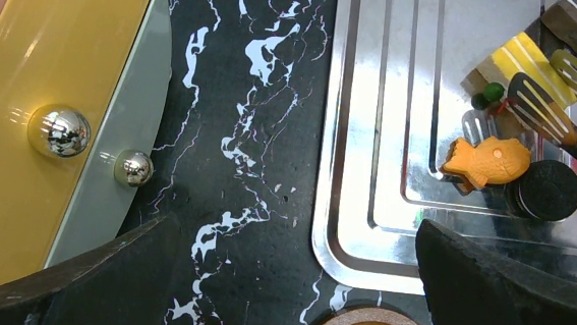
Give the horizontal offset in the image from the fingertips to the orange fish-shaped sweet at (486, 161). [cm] right by 13.8 centimeters
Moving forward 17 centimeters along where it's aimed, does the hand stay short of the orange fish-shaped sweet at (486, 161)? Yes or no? no
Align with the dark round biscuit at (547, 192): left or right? right
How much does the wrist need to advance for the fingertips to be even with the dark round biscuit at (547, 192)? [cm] 9.9 centimeters
